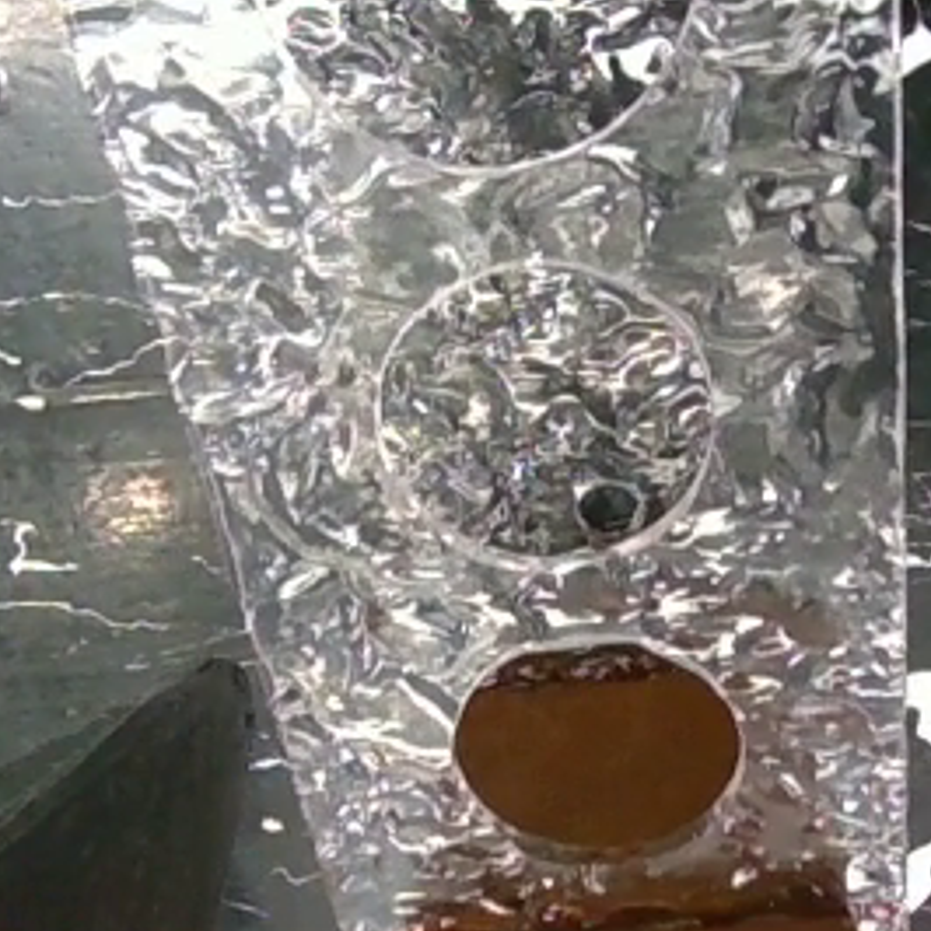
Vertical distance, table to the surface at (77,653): 0.00 m
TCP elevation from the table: 0.08 m
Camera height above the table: 0.20 m
